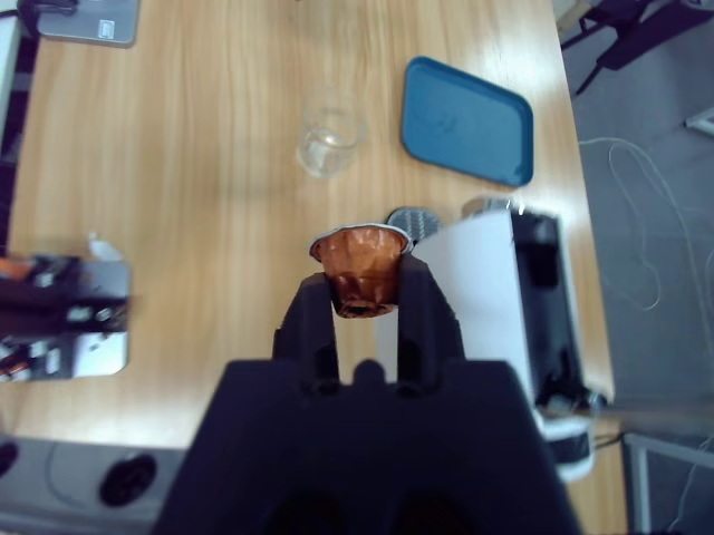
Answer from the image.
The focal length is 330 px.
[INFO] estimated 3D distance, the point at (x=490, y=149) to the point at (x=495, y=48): 8 in
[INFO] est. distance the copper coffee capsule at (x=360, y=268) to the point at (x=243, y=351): 12 in
